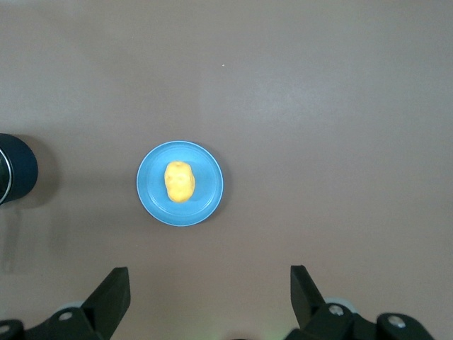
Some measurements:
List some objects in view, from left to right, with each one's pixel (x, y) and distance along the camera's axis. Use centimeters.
1. dark blue cup: [18, 165]; 58.0 cm
2. blue plate: [151, 188]; 63.4 cm
3. yellow potato: [180, 183]; 58.0 cm

